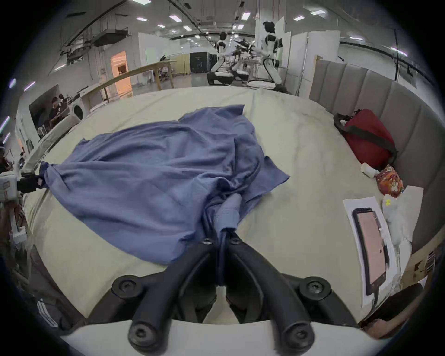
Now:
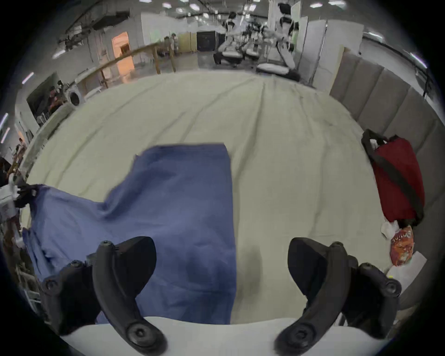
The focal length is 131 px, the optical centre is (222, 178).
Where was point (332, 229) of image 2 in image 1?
[311, 155]
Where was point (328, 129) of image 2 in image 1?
[302, 115]
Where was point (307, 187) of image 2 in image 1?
[287, 136]
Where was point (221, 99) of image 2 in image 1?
[225, 102]
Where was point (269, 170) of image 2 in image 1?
[262, 129]
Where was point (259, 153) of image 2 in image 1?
[255, 123]
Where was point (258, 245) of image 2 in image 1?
[263, 155]
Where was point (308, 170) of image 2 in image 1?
[287, 130]
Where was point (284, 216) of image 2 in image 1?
[275, 145]
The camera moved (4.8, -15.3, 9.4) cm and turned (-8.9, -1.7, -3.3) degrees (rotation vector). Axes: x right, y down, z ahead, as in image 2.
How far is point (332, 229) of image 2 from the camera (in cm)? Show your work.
In image 1: (311, 155)
Lens distortion: too large to triangulate
Depth by eye ~ 14.0 cm
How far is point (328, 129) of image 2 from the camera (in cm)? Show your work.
In image 1: (302, 115)
Lens distortion: too large to triangulate
Depth by eye ~ 27.6 cm
